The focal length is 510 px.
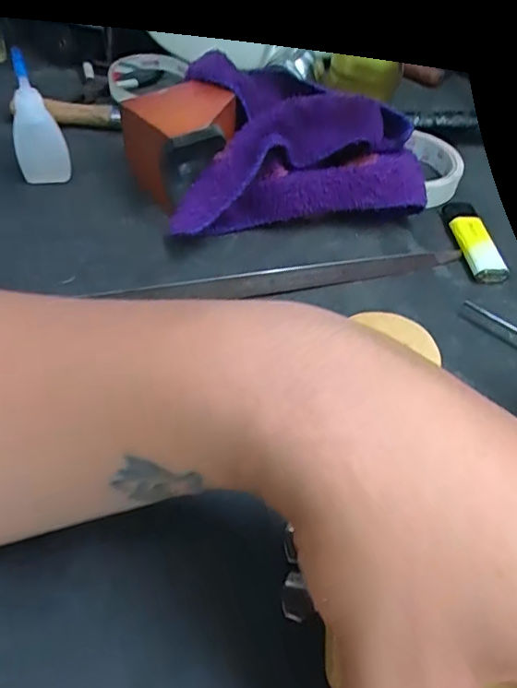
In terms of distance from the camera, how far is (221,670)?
182 mm

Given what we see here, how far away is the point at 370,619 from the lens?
12.3cm

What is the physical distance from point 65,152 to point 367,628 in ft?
1.277

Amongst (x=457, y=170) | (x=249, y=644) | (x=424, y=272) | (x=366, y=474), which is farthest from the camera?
(x=457, y=170)

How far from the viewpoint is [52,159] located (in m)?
0.383

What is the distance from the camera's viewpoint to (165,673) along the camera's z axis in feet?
0.593

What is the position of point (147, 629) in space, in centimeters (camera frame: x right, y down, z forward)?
(-4.1, 10.5, 18.8)

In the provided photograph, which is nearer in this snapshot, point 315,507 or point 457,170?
point 315,507

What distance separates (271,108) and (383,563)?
31.9 cm

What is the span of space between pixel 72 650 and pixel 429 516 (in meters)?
0.143

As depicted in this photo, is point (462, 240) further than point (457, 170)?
No

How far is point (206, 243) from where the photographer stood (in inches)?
13.43

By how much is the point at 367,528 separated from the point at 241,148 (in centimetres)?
28.4

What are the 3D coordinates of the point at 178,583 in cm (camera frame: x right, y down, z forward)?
(-3.0, 9.1, 19.5)

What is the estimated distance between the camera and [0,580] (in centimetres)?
19.1

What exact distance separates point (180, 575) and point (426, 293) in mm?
220

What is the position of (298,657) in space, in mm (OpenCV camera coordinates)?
(14, 112, 183)

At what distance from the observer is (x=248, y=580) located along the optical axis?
0.648 feet

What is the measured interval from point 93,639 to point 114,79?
459 mm

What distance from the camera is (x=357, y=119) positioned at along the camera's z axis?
354mm

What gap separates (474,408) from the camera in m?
0.134

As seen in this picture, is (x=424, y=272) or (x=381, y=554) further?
(x=424, y=272)

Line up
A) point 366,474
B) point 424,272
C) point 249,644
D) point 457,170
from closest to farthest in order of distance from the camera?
point 366,474 < point 249,644 < point 424,272 < point 457,170
